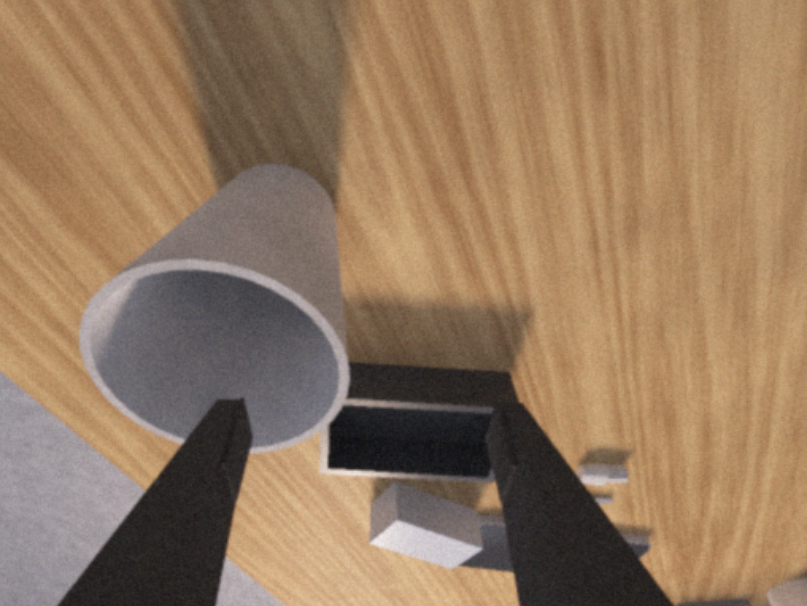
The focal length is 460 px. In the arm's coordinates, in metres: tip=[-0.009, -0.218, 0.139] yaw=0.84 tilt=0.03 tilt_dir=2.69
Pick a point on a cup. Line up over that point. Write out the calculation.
Cup: at (229, 320)
Going straight down, the gripper lands at: (373, 211)
Error right in the picture ≈ -0.063 m
Error up in the picture ≈ -0.031 m
Picture right, in the arm's axes = (cos(yaw), sin(yaw)) = (cos(0.84), sin(0.84)) = (0.667, 0.745)
Picture up, in the arm's axes = (-sin(yaw), cos(yaw)) = (-0.745, 0.667)
Move = error right × picture right + error up × picture up = -0.063 × (0.667, 0.745) + (-0.031) × (-0.745, 0.667) = (-0.019, -0.068) m
Goal = tip + move = (-0.009, -0.218) + (-0.019, -0.068) = (-0.028, -0.286) m
Length of the move = √((-0.019)² + (-0.068)²) = 0.071 m
Lined up before the move (within 0.02 m)? 0.071 ≥ 0.02, so no
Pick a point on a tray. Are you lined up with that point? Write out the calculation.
Tray: at (415, 430)
Going straight down, the gripper lands at: (373, 211)
Error right in the picture ≈ 0.030 m
Error up in the picture ≈ -0.160 m
Picture right, in the arm's axes = (cos(yaw), sin(yaw)) = (cos(0.84), sin(0.84)) = (0.667, 0.745)
Picture up, in the arm's axes = (-sin(yaw), cos(yaw)) = (-0.745, 0.667)
Move = error right × picture right + error up × picture up = 0.030 × (0.667, 0.745) + (-0.160) × (-0.745, 0.667) = (0.139, -0.084) m
Goal = tip + move = (-0.009, -0.218) + (0.139, -0.084) = (0.130, -0.302) m
Length of the move = √(0.139² + (-0.084)²) = 0.162 m
Lined up (within 0.02 m)? 0.162 ≥ 0.02, so no
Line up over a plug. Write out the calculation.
Plug: at (602, 473)
Going straight down, the gripper lands at: (373, 211)
Error right in the picture ≈ 0.165 m
Error up in the picture ≈ -0.193 m
Picture right, in the arm's axes = (cos(yaw), sin(yaw)) = (cos(0.84), sin(0.84)) = (0.667, 0.745)
Picture up, in the arm's axes = (-sin(yaw), cos(yaw)) = (-0.745, 0.667)
Move = error right × picture right + error up × picture up = 0.165 × (0.667, 0.745) + (-0.193) × (-0.745, 0.667) = (0.254, -0.006) m
Goal = tip + move = (-0.009, -0.218) + (0.254, -0.006) = (0.245, -0.224) m
Length of the move = √(0.254² + (-0.006)²) = 0.254 m
Lined up before the move (within 0.02 m)? 0.254 ≥ 0.02, so no
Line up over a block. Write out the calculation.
Block: at (424, 525)
Going straight down, the gripper lands at: (373, 211)
Error right in the picture ≈ 0.041 m
Error up in the picture ≈ -0.235 m
Picture right, in the arm's axes = (cos(yaw), sin(yaw)) = (cos(0.84), sin(0.84)) = (0.667, 0.745)
Picture up, in the arm's axes = (-sin(yaw), cos(yaw)) = (-0.745, 0.667)
Move = error right × picture right + error up × picture up = 0.041 × (0.667, 0.745) + (-0.235) × (-0.745, 0.667) = (0.202, -0.126) m
Goal = tip + move = (-0.009, -0.218) + (0.202, -0.126) = (0.193, -0.344) m
Length of the move = √(0.202² + (-0.126)²) = 0.238 m
Lined up before the move (within 0.02 m)? 0.238 ≥ 0.02, so no
